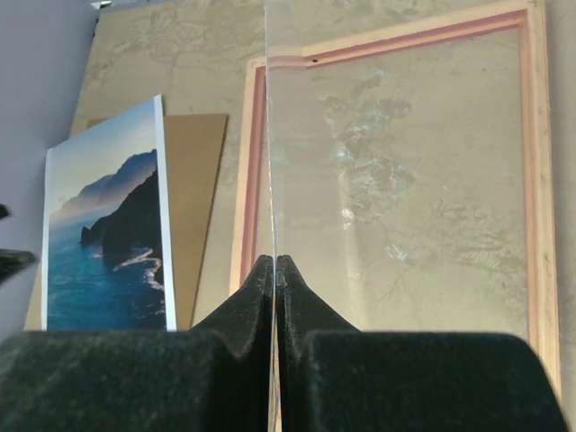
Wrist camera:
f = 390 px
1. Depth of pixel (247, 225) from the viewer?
I'd say 504 mm.
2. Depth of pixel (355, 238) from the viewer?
I'd say 440 mm.
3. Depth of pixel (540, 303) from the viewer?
I'd say 352 mm.
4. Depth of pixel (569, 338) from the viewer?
I'd say 341 mm.
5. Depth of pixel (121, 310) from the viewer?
I'd say 570 mm.
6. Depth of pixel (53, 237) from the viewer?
I'd say 670 mm.
